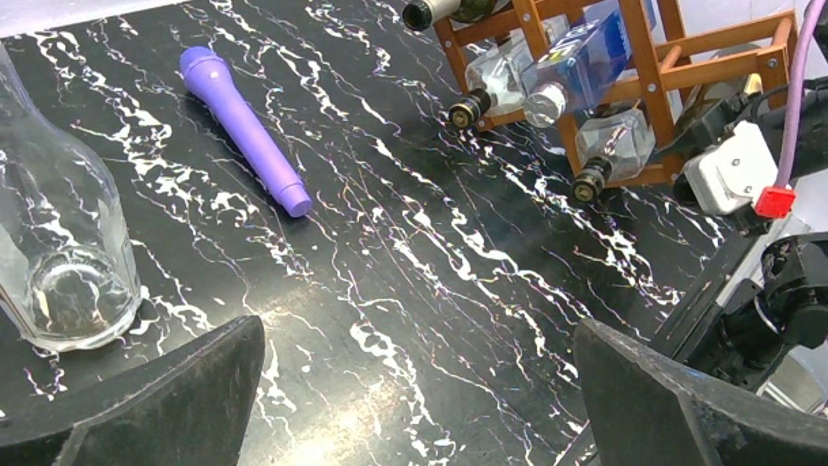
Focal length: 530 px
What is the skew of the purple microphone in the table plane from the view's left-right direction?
50 deg
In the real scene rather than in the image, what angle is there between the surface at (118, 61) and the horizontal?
0 deg
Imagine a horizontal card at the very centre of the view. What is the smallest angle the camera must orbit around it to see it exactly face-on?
42 deg
